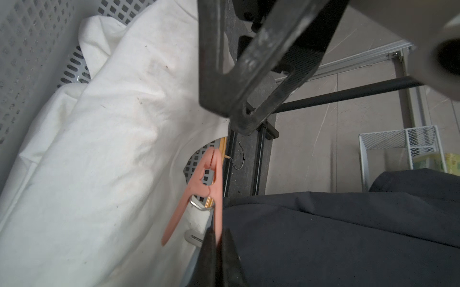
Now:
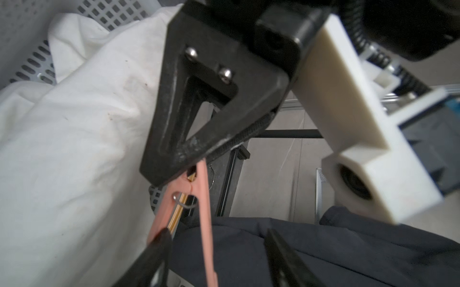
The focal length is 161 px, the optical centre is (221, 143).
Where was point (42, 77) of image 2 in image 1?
[80, 80]
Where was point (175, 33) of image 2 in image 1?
moved
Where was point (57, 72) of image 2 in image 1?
[91, 73]
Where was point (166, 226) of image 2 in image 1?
moved
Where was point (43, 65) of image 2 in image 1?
[79, 69]
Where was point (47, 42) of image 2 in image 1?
[79, 48]
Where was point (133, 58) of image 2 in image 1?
[151, 42]
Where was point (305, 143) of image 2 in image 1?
[342, 110]
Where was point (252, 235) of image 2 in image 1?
[291, 210]
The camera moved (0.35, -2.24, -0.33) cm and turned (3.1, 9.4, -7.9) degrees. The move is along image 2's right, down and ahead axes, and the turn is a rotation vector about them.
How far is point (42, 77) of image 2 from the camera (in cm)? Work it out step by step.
In image 1: (80, 80)
Lens distortion: small
With the camera's turn undone = (80, 80) rotated by (-3.1, -9.4, 7.9) degrees = (42, 56)
Parallax in y = 56 - 77 = -21 px
Pixels from centre = 56 - 143 = -87 px
Depth = (focal length * move down - pixels from centre * move ahead) / parallax = (161 * (-2.24) - (-87) * (-0.33)) / (-21) = (-360.64 - 28.71) / (-21) = -389.35 / (-21) = 18.5 cm
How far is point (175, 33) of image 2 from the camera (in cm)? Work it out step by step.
In image 1: it moved, so can't triangulate
Depth: about 7.8 cm
